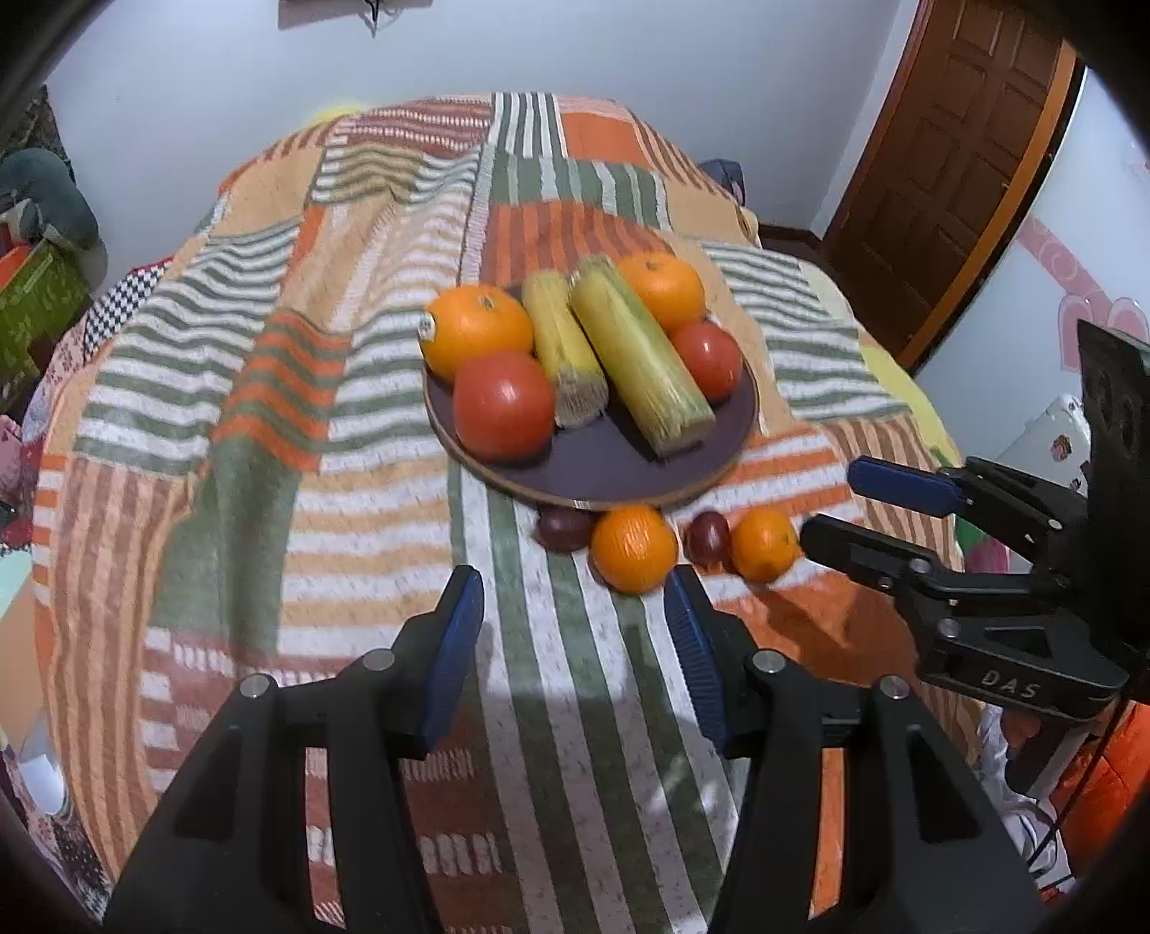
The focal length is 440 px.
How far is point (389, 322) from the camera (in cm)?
25.7
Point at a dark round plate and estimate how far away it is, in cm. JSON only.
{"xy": [601, 465], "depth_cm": 22.1}
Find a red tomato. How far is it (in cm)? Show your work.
Position in the image: (504, 396)
Edge pixels: (503, 351), (503, 461)
Apparent span = 461 - 351 = 110 px
Actual span ≈ 4.9 cm
Depth = focal length · actual span / apparent span = 440 · 4.9 / 110 = 19.6 cm
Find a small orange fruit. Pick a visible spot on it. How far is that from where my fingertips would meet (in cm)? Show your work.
Where the fingertips would meet: at (576, 578), depth ≈ 13.1 cm
Small orange fruit: at (632, 539), depth ≈ 17.0 cm
Forward = object depth - fingertip depth = 17.0 - 13.1 = 3.9 cm
Right of the fingertips ≈ 2.2 cm
Down from the fingertips ≈ -0.5 cm
Straight-line distance = √(forward² + right² + down²) = √(3.9² + 2.2² + (-0.5)²) = 4.5 cm
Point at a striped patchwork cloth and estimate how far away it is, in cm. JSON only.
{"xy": [249, 497], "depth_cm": 16.5}
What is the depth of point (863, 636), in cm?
17.4
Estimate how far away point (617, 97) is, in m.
1.047
